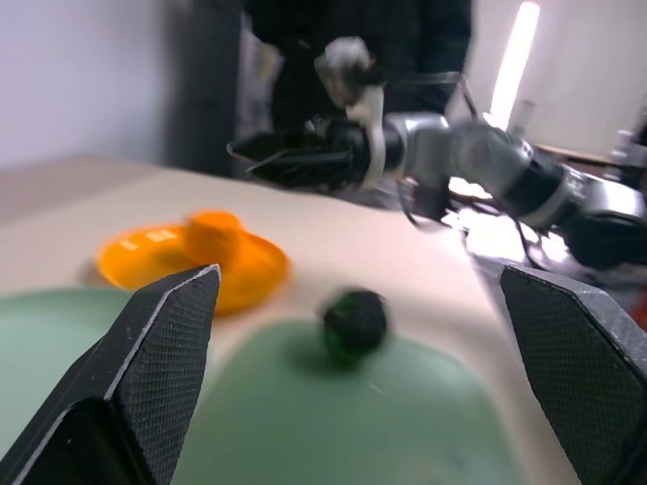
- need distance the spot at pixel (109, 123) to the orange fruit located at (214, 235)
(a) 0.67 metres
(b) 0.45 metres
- (a) 0.67 metres
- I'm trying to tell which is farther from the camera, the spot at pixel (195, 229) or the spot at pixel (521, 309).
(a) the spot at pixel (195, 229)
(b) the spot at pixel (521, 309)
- (a) the spot at pixel (195, 229)
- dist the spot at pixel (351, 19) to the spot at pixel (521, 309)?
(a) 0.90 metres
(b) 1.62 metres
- (a) 0.90 metres
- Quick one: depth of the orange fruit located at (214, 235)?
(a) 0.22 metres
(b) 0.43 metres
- (b) 0.43 metres
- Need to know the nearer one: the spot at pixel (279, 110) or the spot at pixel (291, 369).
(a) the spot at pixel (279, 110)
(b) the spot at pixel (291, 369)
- (b) the spot at pixel (291, 369)
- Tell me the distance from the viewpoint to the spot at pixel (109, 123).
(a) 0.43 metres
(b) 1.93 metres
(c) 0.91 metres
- (c) 0.91 metres
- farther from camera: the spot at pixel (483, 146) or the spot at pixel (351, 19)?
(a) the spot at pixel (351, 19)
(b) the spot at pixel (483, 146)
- (a) the spot at pixel (351, 19)
